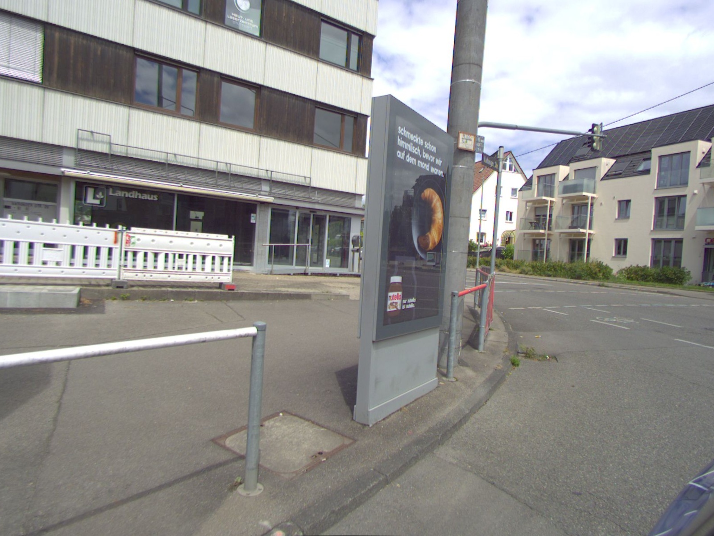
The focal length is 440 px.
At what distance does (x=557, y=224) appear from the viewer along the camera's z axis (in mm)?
38210

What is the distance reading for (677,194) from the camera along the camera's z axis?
29.9 metres

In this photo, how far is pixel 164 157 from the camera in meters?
13.1

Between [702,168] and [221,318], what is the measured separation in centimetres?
3292

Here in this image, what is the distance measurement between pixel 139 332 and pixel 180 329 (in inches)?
20.8

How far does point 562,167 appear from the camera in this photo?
38.0 metres

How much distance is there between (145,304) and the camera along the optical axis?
785cm

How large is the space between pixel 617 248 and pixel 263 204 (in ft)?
95.4

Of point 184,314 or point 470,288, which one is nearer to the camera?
point 470,288

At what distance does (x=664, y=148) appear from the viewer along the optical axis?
100ft

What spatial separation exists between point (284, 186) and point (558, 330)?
33.2 ft

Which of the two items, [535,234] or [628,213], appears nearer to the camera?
[628,213]

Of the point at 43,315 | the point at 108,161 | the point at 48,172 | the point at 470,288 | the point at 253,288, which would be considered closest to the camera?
the point at 470,288

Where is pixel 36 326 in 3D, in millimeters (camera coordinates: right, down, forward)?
(-4237, 745, 5774)

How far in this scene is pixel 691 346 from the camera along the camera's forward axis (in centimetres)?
763

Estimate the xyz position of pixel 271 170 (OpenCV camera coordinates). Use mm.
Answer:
(-2918, -3192, 15037)

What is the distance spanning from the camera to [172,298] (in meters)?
8.48

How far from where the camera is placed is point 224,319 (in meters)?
7.17

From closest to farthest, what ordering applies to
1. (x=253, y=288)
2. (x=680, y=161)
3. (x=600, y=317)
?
(x=253, y=288), (x=600, y=317), (x=680, y=161)

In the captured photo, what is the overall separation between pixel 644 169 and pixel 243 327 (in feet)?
113

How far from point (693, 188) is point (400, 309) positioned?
1305 inches

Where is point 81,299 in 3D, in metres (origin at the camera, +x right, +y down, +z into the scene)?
(-4.75, 0.51, 7.53)

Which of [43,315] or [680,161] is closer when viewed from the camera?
[43,315]
